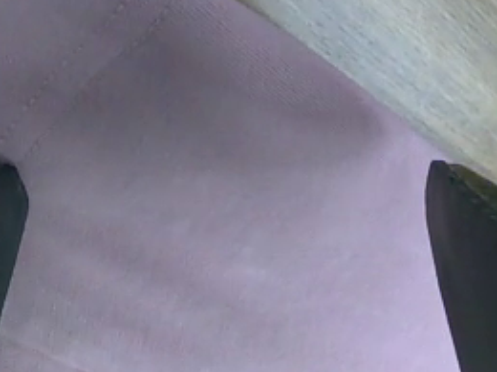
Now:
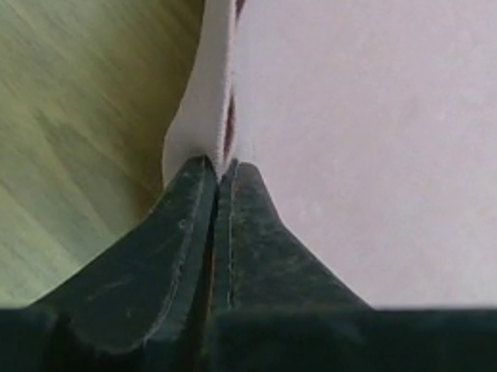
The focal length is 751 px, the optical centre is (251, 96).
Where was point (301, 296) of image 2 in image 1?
on the gripper
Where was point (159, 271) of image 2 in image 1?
on the gripper
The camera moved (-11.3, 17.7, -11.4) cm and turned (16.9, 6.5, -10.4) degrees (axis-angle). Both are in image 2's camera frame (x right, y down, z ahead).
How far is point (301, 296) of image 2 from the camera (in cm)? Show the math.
In image 1: it moves with the camera, so can't triangulate
Depth ≈ 8.1 cm
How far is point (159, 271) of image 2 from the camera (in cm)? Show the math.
In image 1: it moves with the camera, so can't triangulate
Depth ≈ 9.0 cm
